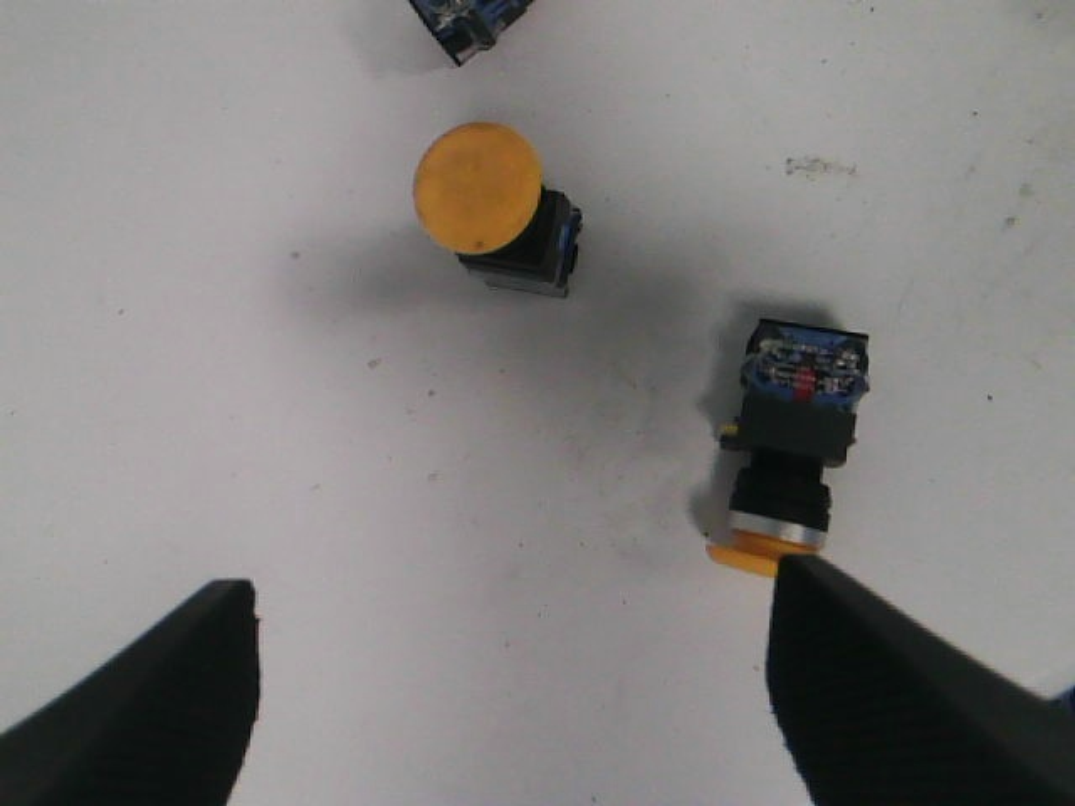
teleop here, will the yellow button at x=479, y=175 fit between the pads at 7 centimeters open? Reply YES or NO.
YES

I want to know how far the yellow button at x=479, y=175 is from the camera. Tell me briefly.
Approximately 23.0 centimeters.

